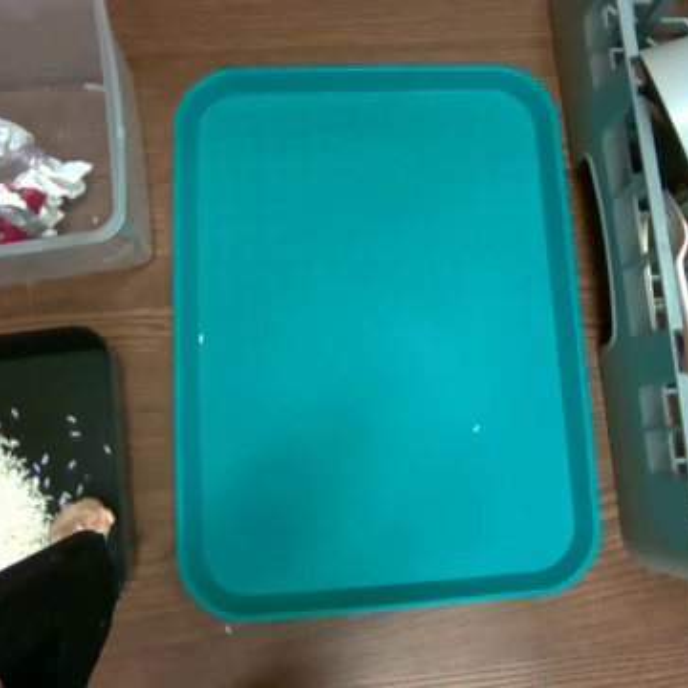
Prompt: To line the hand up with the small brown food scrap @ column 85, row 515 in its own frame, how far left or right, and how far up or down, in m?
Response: Left by 0.221 meters and down by 0.215 meters

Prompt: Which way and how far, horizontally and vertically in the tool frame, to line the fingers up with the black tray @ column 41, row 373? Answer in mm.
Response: Left by 268 millimeters and down by 143 millimeters

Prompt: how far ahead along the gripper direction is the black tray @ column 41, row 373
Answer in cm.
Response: 32.1 centimeters

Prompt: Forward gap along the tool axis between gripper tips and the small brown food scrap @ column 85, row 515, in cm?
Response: 25.4 centimeters

